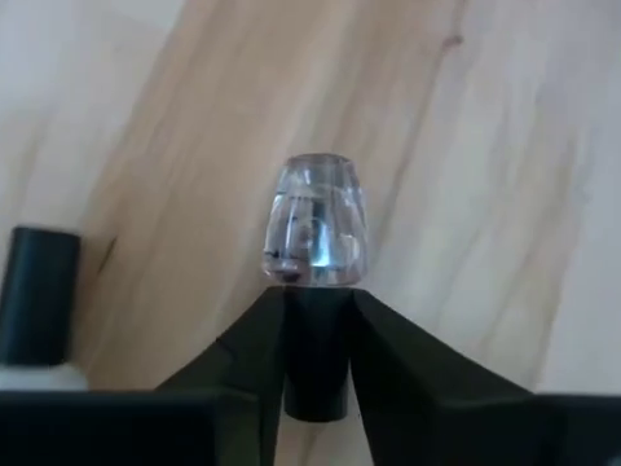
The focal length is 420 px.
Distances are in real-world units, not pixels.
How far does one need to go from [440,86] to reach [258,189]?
0.059 m

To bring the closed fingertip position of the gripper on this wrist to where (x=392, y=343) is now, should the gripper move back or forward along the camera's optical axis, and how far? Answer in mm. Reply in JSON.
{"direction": "back", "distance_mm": 34}

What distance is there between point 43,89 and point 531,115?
0.132m

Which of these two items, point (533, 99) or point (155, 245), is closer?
point (155, 245)

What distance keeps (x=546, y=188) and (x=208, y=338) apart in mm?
101

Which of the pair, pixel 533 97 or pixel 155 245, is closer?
pixel 155 245

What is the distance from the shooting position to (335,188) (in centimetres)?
10.1

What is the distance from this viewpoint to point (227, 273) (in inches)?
4.02

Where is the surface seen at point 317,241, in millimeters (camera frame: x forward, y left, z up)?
(97, -1, -2)

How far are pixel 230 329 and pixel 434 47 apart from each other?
0.316 feet

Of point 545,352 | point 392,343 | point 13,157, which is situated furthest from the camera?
point 545,352

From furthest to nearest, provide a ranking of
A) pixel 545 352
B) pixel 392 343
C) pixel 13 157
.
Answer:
1. pixel 545 352
2. pixel 13 157
3. pixel 392 343

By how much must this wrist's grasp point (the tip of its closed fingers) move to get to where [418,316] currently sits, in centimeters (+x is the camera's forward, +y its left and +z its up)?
(0.1, -2.6, -0.2)

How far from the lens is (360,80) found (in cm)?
11.5

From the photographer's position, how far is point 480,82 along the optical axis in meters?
0.122

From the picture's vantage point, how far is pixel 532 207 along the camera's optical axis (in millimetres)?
120

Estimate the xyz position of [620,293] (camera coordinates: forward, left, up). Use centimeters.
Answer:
(12.2, -8.6, -1.7)

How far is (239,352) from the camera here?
0.226 ft

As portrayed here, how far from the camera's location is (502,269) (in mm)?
116

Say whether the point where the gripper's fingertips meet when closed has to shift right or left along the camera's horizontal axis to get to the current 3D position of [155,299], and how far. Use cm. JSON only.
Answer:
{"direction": "left", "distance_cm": 3.9}

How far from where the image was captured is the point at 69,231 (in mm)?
95

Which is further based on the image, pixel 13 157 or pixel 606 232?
pixel 606 232

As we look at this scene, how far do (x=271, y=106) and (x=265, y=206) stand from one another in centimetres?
2.7

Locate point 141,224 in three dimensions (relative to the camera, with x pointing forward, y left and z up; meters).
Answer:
(0.099, 0.041, 0.002)

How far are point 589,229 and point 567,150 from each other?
23mm

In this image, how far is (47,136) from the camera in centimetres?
9.8

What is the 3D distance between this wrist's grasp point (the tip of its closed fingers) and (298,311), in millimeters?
16
